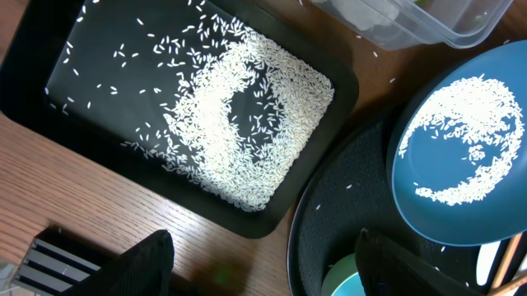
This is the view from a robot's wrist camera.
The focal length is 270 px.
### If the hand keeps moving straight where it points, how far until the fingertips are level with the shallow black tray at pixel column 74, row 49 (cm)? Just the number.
19.9

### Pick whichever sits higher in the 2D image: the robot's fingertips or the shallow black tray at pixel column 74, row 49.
the shallow black tray at pixel column 74, row 49

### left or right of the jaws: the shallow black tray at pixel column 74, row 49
left

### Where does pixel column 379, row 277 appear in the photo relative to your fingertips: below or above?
below

